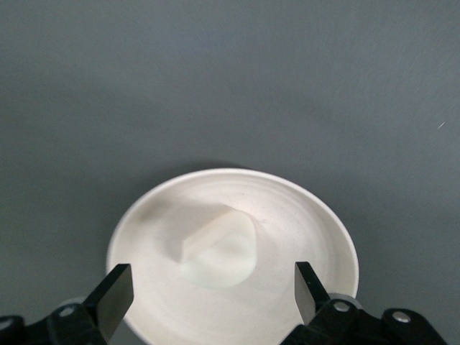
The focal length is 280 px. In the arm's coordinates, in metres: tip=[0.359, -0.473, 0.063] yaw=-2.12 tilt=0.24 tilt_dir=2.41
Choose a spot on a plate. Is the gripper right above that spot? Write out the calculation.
Plate: at (176, 309)
Going straight down, the gripper lands at: (223, 223)
Error right in the image ≈ -0.045 m
Error up in the image ≈ -0.085 m
Image right, in the arm's axes = (cos(yaw), sin(yaw)) = (cos(-2.12), sin(-2.12)) = (-0.522, -0.853)
Image up, in the arm's axes = (-sin(yaw), cos(yaw)) = (0.853, -0.522)
Move = error right × image right + error up × image up = -0.045 × (-0.522, -0.853) + (-0.085) × (0.853, -0.522) = (-0.049, 0.083) m
Target = tip + move = (0.359, -0.473) + (-0.049, 0.083) = (0.310, -0.390) m
Distance to move = √((-0.049)² + 0.083²) = 0.096 m
Lined up (within 0.02 m)? 0.096 ≥ 0.02, so no
